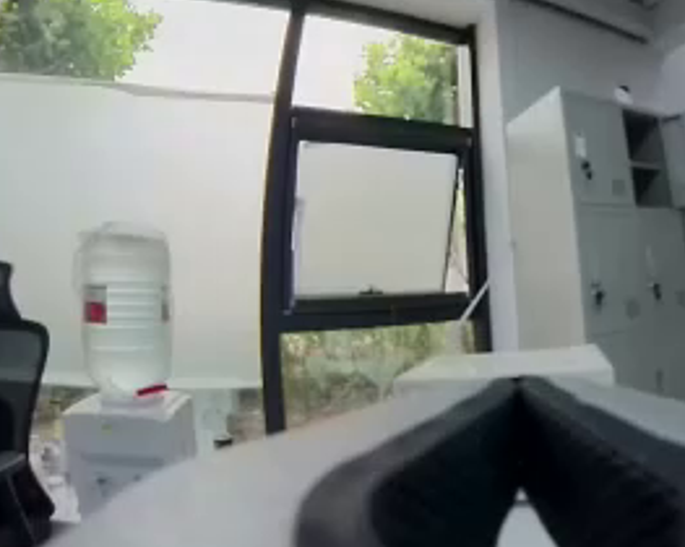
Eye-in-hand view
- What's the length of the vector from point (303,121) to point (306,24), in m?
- 0.53 metres
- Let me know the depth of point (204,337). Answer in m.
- 1.66 metres
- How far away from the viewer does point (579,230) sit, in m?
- 1.07 metres
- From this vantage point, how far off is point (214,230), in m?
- 1.67 metres
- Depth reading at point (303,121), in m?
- 1.66 metres
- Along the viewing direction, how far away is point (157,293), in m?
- 1.16 metres
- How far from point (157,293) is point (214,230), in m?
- 0.55 metres
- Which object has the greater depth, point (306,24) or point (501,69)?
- point (306,24)
